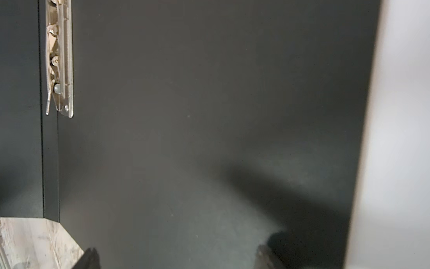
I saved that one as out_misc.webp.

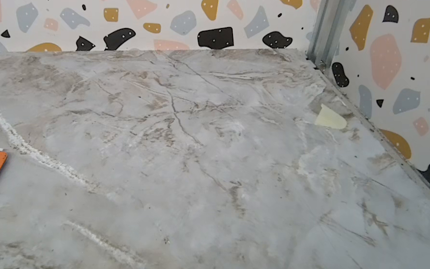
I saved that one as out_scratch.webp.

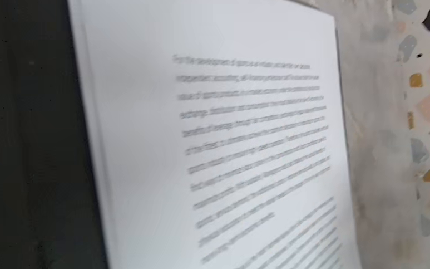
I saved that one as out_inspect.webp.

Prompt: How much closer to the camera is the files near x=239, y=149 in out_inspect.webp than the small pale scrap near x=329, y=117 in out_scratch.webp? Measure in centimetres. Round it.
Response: 20 centimetres

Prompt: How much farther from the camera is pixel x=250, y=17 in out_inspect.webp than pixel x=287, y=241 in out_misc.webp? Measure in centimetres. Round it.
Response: 10 centimetres

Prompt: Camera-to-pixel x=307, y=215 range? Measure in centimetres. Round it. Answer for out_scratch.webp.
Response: 26 centimetres

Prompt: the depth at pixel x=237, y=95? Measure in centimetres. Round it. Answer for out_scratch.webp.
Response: 38 centimetres

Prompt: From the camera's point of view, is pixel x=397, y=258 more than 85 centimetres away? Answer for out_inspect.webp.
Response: no

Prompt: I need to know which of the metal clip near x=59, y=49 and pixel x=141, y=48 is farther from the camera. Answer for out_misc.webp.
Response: the metal clip near x=59, y=49

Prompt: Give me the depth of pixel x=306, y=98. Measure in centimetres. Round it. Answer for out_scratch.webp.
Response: 40 centimetres

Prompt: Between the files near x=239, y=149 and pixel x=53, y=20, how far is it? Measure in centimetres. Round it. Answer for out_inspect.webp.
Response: 9 centimetres

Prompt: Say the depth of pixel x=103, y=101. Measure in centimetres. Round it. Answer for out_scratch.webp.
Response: 35 centimetres

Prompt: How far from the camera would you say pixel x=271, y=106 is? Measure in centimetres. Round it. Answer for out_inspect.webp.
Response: 20 centimetres

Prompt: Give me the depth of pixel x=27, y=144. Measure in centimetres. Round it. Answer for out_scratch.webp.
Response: 28 centimetres

